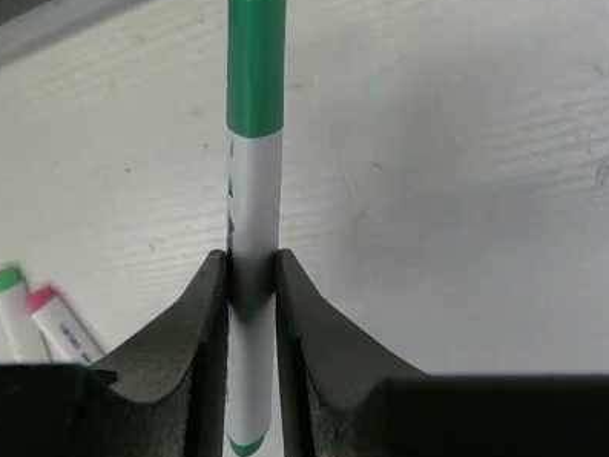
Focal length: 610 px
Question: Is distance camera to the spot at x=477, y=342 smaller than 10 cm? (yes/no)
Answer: No.

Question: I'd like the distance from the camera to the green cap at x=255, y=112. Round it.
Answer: 13 cm.

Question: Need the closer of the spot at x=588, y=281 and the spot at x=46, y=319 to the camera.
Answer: The spot at x=588, y=281.

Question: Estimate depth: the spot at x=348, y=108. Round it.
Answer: 19 cm.

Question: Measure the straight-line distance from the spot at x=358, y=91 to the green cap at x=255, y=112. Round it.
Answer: 7 cm.

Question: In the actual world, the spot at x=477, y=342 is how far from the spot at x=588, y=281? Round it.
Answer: 4 cm.

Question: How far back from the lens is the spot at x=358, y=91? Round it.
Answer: 19 cm.

